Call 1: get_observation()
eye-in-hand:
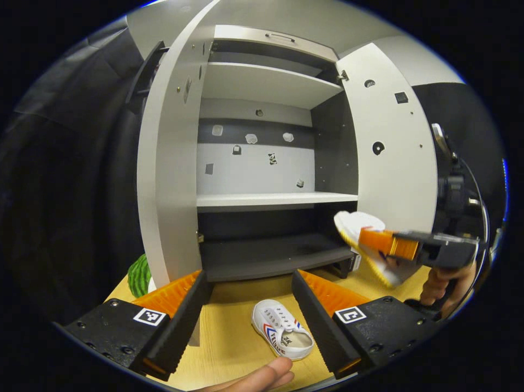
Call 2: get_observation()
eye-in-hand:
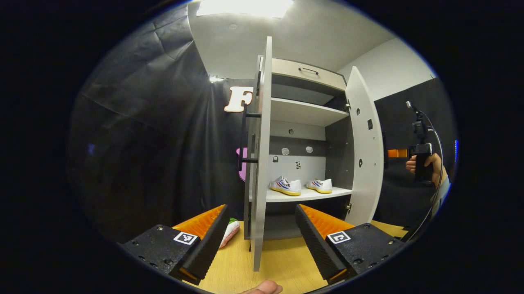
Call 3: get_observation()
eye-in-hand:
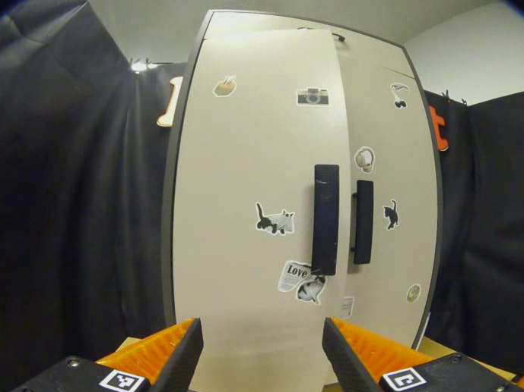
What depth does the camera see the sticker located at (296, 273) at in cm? 27.3 centimeters.
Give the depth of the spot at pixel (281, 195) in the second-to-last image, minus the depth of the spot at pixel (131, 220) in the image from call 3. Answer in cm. -39.4 centimeters.
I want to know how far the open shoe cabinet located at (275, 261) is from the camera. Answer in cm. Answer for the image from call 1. 42.0 centimeters.
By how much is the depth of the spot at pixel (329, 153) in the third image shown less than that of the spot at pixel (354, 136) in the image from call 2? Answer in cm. 20.8 centimeters.
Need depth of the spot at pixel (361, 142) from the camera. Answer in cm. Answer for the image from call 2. 45.3 centimeters.
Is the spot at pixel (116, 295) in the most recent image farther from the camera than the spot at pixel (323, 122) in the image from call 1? Yes.
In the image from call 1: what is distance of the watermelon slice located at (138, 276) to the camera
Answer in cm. 31.3 centimeters.
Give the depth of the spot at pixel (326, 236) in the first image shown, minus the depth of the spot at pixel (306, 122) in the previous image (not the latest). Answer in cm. -12.4 centimeters.
